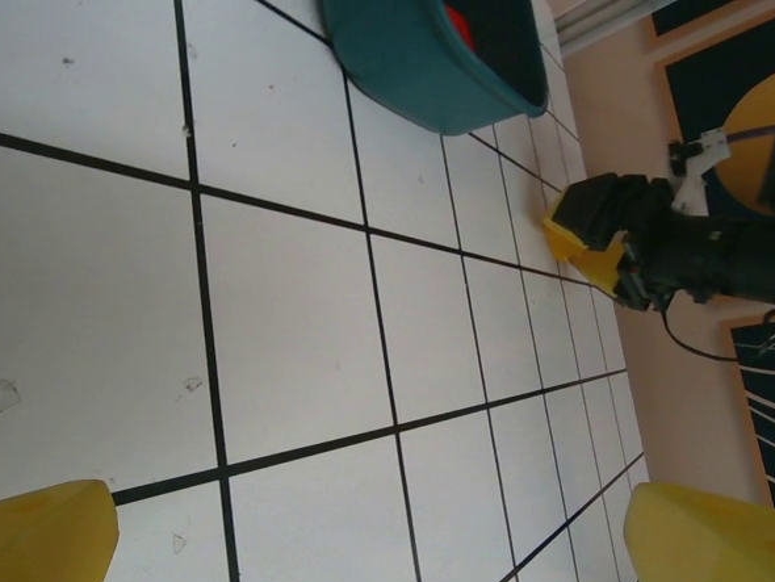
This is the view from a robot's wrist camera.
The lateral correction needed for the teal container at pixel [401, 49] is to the right.
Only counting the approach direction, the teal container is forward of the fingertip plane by 21.1 centimetres.
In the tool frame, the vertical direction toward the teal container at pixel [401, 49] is up.
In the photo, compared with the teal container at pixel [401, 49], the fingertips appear lower.
